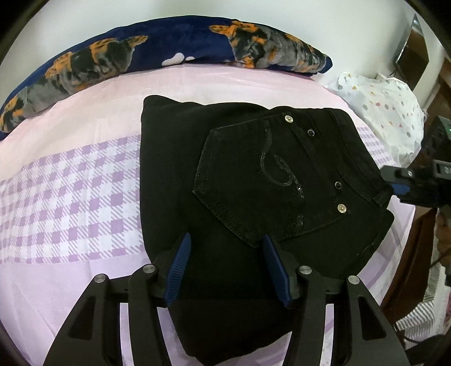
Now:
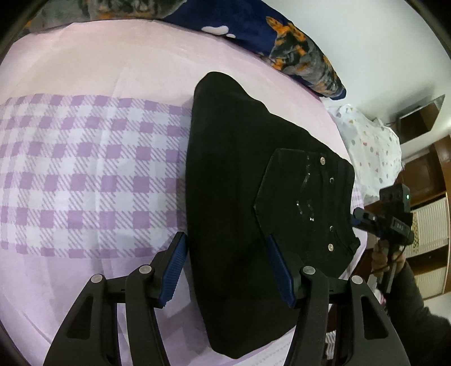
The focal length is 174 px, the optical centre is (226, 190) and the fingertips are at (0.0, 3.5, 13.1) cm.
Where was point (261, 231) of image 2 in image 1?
[211, 213]
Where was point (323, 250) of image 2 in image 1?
[330, 214]
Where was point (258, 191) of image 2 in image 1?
[195, 176]
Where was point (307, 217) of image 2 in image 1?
[285, 183]
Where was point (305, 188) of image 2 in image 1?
[271, 152]
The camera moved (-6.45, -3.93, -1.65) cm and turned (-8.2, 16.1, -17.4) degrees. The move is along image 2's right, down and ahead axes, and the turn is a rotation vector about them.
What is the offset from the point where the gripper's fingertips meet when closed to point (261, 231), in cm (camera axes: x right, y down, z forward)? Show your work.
In image 1: (211, 213)
Lens distortion: small
Corrected for the turn = (211, 213) rotated by (8.2, -16.1, 17.4) degrees = (157, 175)
Shift in x = 157 - 261 = -104 px
Pixels from centre = 157 - 226 = -69 px
Depth = (focal length * move right - pixels from centre * move ahead) / shift = (174 * (-6.45) - (-69) * (-1.65)) / (-104) = (-1122.3 - 113.85) / (-104) = -1236.15 / (-104) = 11.9 cm
Right of the camera = (x - centre x) * depth / focal length = (261 - 226) * 11.9 / 174 = 2.4 cm
Down from the camera = (y - centre y) * depth / focal length = (231 - 190) * 11.9 / 174 = 2.8 cm
Offset = (right, down, depth) - fingertips = (2.4, 2.8, 11.9) - (0.0, 3.5, 13.1) = (2.4, -0.7, -1.2) cm
If I closed now, would that point be between the fingertips? maybe
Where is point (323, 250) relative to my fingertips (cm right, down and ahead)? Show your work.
In image 1: (330, 214)
Lens distortion: too large to triangulate
Depth ~ 16.7 cm
Right of the camera ~ 11.0 cm
Down from the camera ~ 6.9 cm
Offset = (right, down, depth) - fingertips = (11.0, 6.9, 16.7) - (0.0, 3.5, 13.1) = (11.0, 3.4, 3.6) cm
If I closed now, would that point be between the fingertips? no
